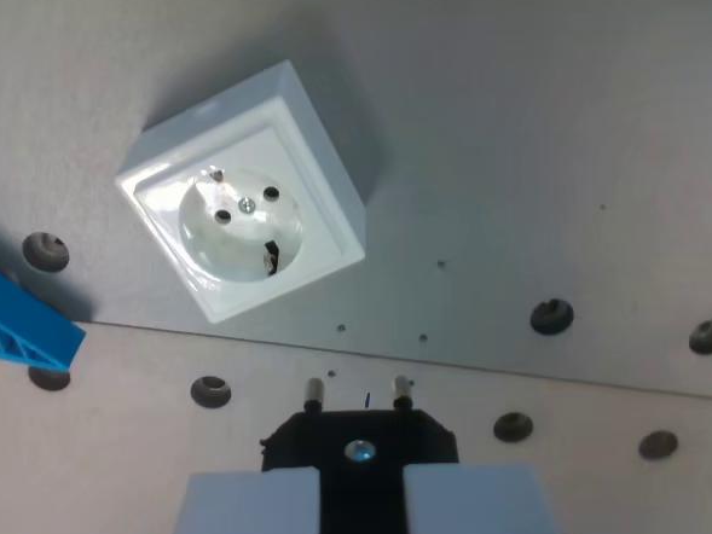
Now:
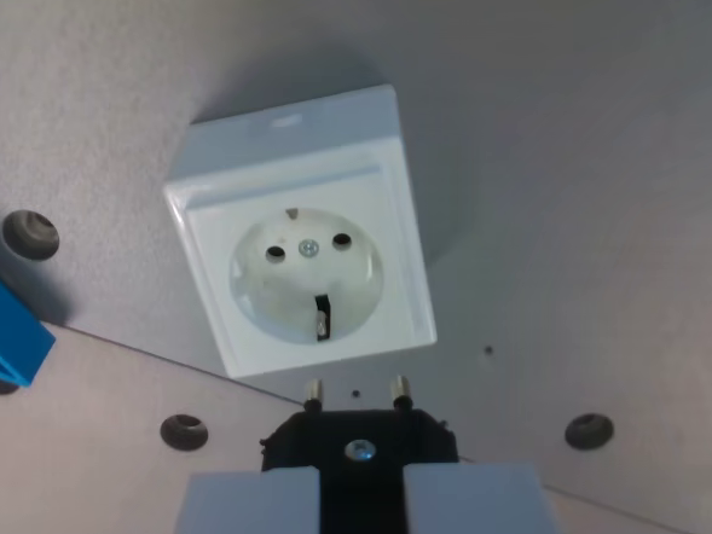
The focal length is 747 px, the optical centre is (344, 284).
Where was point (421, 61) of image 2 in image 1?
[306, 34]
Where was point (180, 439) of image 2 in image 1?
[209, 399]
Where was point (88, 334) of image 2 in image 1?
[113, 324]
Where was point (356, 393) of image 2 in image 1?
[341, 327]
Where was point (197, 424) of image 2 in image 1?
[221, 385]
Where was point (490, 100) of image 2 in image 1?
[372, 52]
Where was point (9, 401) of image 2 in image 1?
[65, 393]
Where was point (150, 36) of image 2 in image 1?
[92, 70]
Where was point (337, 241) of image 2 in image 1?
[268, 194]
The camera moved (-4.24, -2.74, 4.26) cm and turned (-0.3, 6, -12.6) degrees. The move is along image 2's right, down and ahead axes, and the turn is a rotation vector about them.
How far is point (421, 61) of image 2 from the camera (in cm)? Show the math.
Match in image 1: (306, 34)
Lens distortion: small
With the camera's turn undone = (306, 34) rotated by (0.3, -6, 12.6) degrees = (284, 17)
Shift in x = 284 - 421 = -137 px
Pixels from centre = 284 - 344 = -60 px
Depth = (focal length * move right - pixels from centre * move ahead) / shift = (747 * (-4.24) - (-60) * 4.26) / (-137) = (-3167.28 - (-255.6)) / (-137) = -2911.68 / (-137) = 21.3 cm
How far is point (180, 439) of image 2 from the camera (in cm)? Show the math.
Match in image 1: (209, 399)
Lens distortion: small
With the camera's turn undone = (209, 399) rotated by (0.3, -6, 12.6) degrees = (105, 356)
Shift in y = 356 - 439 = -83 px
Pixels from centre = 356 - 284 = 72 px
Depth = (focal length * move down - pixels from centre * move ahead) / shift = (747 * (-2.74) - 72 * 4.26) / (-83) = (-2046.78 - 306.72) / (-83) = -2353.5 / (-83) = 28.4 cm
